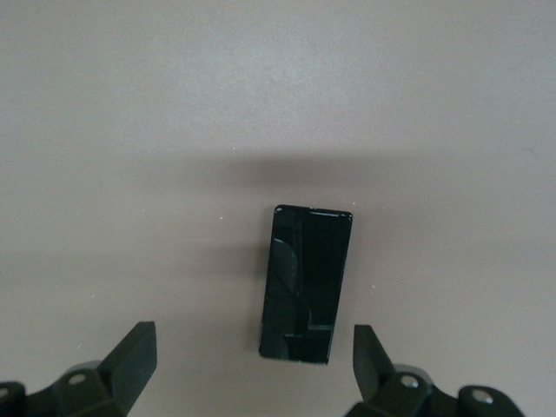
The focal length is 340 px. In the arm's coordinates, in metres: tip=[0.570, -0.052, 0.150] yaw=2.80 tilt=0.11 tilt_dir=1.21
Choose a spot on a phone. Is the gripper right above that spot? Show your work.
Phone: pixel (309, 239)
Spot straight below the gripper: (267, 236)
Offset right in the image ~ 0.039 m
Offset up in the image ~ 0.000 m
Image right, in the arm's axes = (cos(yaw), sin(yaw)) = (cos(2.80), sin(2.80)) = (-0.942, 0.335)
Image up, in the arm's axes = (-sin(yaw), cos(yaw)) = (-0.335, -0.942)
Move = offset right * image right + offset up * image up = 0.039 * (-0.942, 0.335) + 0.000 * (-0.335, -0.942) = (-0.037, 0.013) m
Target = tip + move = (0.570, -0.052) + (-0.037, 0.013) = (0.533, -0.039) m
Distance to move = sqrt((-0.037)**2 + 0.013**2) = 0.039 m
Lined up (within 0.02 m)? 0.039 >= 0.02, so no
